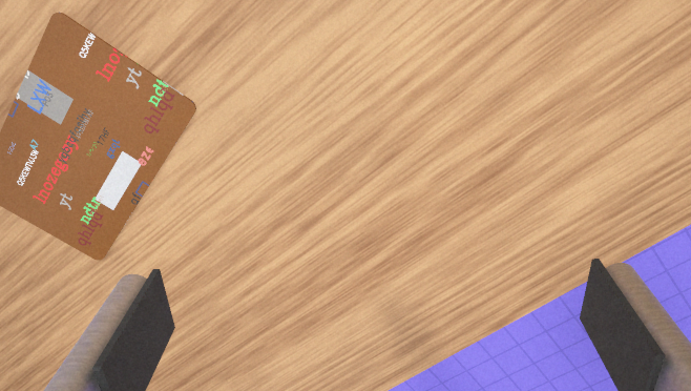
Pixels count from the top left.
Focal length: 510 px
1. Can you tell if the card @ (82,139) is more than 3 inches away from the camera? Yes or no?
yes
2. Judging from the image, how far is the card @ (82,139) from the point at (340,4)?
4.2 inches
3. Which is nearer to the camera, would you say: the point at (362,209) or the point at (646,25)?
the point at (646,25)
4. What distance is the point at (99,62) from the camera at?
7.1 inches
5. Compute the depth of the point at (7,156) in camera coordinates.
7.9 inches
